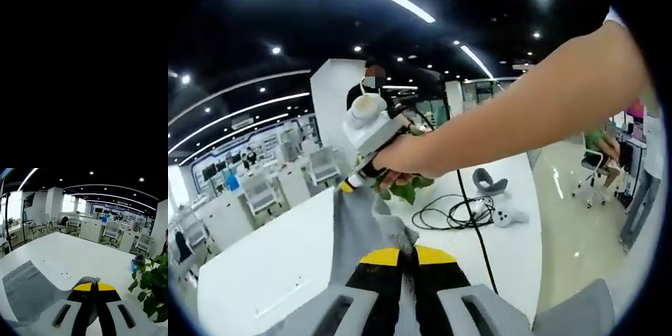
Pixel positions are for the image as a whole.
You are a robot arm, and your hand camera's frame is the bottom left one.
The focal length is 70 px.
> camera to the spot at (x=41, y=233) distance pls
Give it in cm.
about 307.9 cm
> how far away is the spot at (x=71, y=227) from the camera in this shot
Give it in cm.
about 347.9 cm
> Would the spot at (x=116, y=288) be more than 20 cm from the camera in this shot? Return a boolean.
true
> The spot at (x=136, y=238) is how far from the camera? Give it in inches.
about 86.6 in
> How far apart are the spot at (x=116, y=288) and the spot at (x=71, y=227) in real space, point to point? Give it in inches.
about 138.4 in
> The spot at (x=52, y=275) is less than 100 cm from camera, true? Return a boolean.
true
